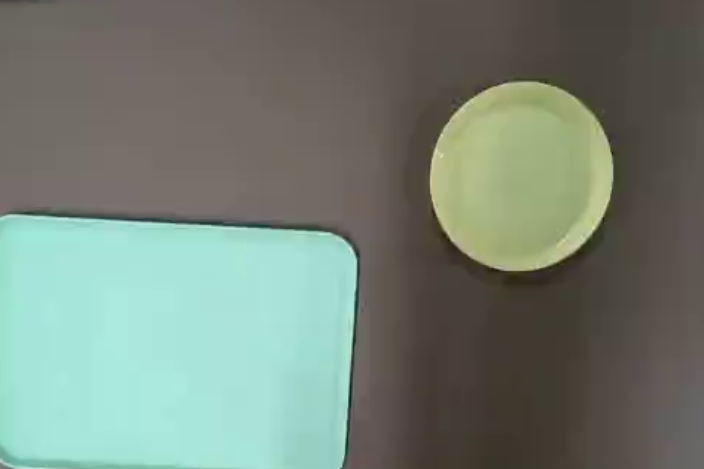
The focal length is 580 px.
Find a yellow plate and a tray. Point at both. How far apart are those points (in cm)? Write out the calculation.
Yellow plate: pixel (520, 176), depth ≈ 59.0 cm
Tray: pixel (170, 347), depth ≈ 60.7 cm
Gap across the image ≈ 40.3 cm
Depth gap = 60.7 - 59.0 = 1.7 cm
Straight-line distance = √(gap across the image² + depth gap²) = √(40.3² + 1.7²) = 40.3 cm
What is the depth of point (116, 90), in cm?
57.3
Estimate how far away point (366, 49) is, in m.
0.574
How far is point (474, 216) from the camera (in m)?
0.592
